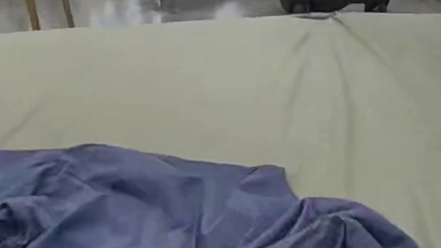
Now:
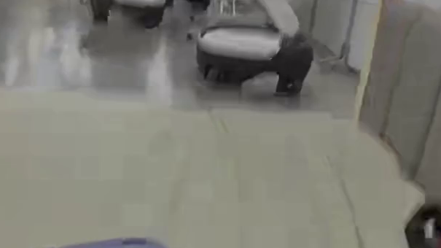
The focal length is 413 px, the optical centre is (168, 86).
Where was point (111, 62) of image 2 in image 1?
[191, 16]
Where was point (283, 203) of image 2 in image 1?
[440, 76]
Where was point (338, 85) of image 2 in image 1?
[420, 7]
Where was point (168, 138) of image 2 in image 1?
[308, 40]
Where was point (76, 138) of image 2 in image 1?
[221, 50]
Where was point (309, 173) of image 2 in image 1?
out of view
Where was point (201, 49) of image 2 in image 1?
out of view
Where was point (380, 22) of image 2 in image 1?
out of view
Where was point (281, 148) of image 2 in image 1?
[415, 37]
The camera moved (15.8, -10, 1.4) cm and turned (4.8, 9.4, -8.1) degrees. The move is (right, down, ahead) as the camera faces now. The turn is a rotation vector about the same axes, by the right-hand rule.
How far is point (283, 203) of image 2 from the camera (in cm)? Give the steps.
Match in image 1: (440, 76)
Lens distortion: too large to triangulate
Depth by eye ≈ 64.9 cm
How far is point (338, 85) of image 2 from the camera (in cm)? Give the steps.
Match in image 1: (420, 7)
Lens distortion: too large to triangulate
Depth by eye ≈ 279.2 cm
